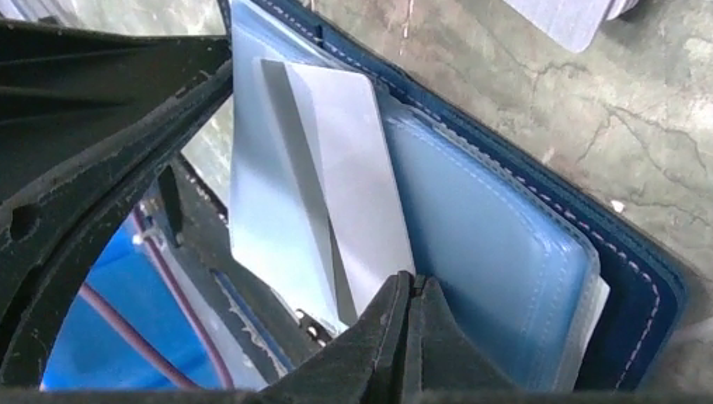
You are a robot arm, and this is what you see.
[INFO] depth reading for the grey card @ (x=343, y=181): 15.7 cm
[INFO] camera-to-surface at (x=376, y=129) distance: 13.5 cm
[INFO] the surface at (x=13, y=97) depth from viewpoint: 16.5 cm
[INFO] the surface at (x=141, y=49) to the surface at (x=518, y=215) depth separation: 7.6 cm
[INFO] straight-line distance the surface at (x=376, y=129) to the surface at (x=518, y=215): 4.0 cm
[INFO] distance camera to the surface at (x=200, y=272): 39.2 cm
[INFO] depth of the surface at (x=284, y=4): 15.7 cm
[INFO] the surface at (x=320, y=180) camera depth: 16.6 cm
